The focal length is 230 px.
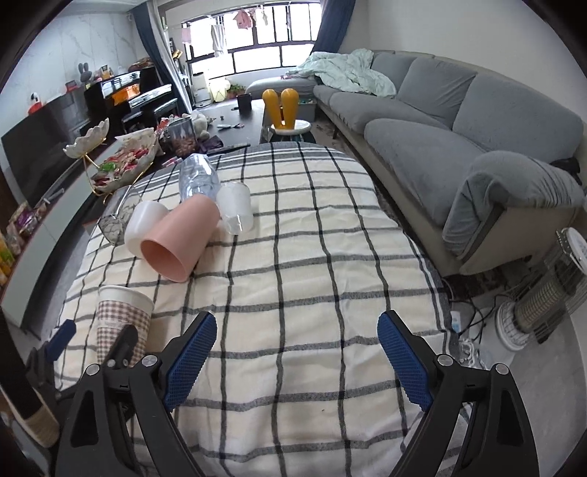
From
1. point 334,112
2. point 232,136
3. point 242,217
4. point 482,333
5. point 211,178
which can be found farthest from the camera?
point 334,112

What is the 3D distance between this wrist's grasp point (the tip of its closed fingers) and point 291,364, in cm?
8.9

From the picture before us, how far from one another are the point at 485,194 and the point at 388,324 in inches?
17.70

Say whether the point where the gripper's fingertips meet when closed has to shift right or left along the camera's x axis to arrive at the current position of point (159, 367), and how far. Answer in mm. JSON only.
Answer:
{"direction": "left", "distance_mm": 53}

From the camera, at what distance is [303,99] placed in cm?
193.0

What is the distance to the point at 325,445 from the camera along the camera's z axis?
137 mm

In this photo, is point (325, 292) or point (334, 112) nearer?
point (325, 292)

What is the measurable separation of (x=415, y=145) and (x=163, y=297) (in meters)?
0.86

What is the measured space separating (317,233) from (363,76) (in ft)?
6.35

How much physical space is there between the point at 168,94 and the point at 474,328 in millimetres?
3708

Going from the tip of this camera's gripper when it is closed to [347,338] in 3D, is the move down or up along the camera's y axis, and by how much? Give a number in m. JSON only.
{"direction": "down", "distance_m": 0.046}

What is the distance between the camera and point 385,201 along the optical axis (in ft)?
3.59

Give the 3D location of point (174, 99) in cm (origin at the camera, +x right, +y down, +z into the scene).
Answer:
(-163.7, -205.1, 217.9)

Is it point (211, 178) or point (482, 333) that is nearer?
point (211, 178)

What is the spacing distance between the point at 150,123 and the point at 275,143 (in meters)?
2.41

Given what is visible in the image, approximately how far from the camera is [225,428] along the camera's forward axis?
0.485 ft

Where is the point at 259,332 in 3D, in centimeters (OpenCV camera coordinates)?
(-3.7, 8.0, 21.3)

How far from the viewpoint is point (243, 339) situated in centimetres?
20.9

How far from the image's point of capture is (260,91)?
1901mm

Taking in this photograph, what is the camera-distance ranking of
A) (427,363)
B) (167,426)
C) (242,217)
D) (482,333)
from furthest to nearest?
(482,333) > (242,217) > (427,363) > (167,426)

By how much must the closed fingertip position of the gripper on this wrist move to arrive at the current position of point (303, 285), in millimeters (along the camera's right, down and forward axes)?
(6, -1, 117)

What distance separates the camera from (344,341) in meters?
0.20

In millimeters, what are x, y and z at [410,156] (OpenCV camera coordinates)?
(393, -333, 660)

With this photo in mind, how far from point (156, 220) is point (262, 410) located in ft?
0.87

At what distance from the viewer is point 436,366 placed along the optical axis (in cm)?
6.5

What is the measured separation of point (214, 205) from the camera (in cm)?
28.5

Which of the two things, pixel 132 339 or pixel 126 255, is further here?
pixel 126 255
